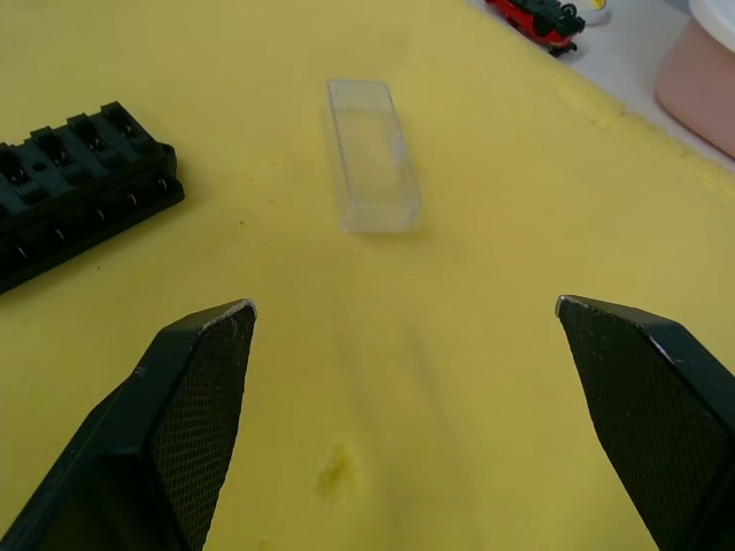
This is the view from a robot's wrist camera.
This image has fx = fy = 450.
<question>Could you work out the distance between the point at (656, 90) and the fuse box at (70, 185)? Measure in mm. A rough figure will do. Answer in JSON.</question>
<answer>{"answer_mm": 403}</answer>
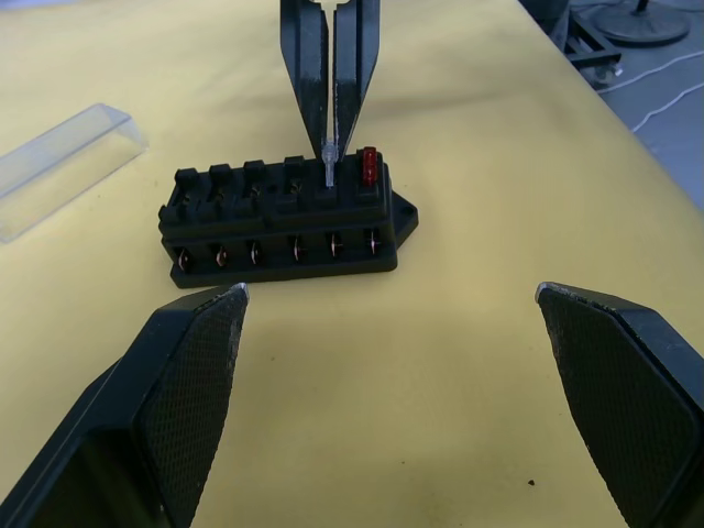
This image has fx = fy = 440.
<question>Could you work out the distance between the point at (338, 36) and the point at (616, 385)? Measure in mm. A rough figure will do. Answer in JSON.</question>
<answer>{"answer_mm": 138}</answer>
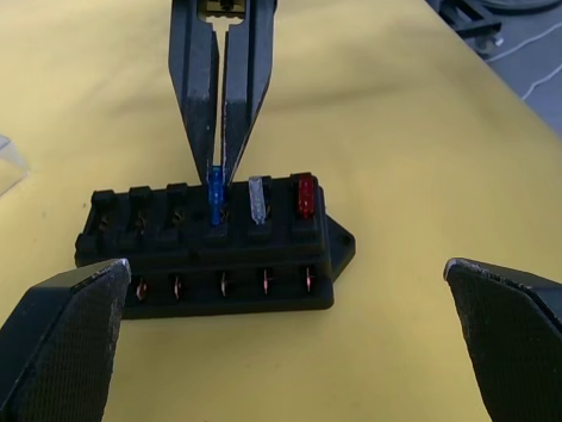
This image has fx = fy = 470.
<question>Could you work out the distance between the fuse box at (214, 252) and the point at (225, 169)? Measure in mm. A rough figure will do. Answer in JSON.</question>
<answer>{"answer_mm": 29}</answer>
